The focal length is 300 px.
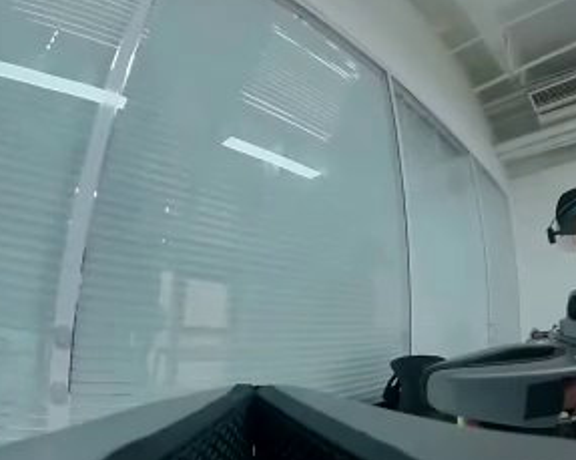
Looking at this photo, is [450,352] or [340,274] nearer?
[340,274]

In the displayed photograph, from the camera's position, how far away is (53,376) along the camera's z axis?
372mm

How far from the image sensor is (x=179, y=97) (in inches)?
25.26

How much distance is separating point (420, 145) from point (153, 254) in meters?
1.38

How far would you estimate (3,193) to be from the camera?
0.38 m

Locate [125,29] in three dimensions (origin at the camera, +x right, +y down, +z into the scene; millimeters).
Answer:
(-365, -480, 575)

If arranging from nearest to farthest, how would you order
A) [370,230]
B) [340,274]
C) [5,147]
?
[5,147] < [340,274] < [370,230]

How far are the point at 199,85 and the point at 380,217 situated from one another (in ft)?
2.41

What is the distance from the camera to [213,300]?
0.61m

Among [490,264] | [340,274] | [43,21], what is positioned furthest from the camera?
[490,264]

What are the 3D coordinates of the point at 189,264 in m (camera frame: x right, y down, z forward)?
(-0.200, 0.070, 0.593)

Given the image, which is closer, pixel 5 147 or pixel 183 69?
pixel 5 147

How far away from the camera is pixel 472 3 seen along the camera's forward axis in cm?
185.0

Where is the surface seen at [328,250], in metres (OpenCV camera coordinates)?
(0.116, 0.057, 0.869)

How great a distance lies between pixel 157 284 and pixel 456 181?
1.77 m

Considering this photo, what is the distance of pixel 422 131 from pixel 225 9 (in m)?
1.15

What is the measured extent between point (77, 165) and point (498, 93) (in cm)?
347.8

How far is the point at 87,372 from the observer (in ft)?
1.38

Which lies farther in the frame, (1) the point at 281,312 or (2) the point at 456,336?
(2) the point at 456,336

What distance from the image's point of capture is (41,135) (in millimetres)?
431

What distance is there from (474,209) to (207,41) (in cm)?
186.5

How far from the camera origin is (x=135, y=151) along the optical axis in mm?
553

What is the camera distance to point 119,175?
1.720 ft
